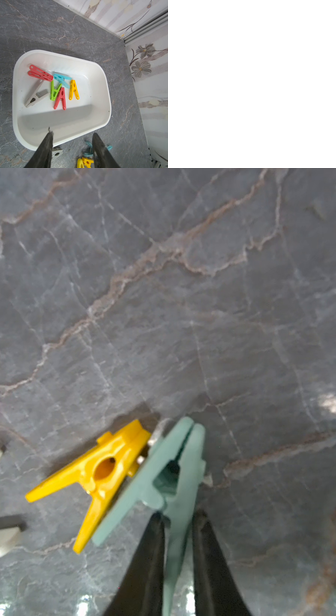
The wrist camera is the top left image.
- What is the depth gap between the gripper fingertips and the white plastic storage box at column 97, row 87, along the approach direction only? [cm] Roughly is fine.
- About 19 centimetres.
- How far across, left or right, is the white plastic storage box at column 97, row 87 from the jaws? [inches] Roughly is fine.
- Right by 3 inches.
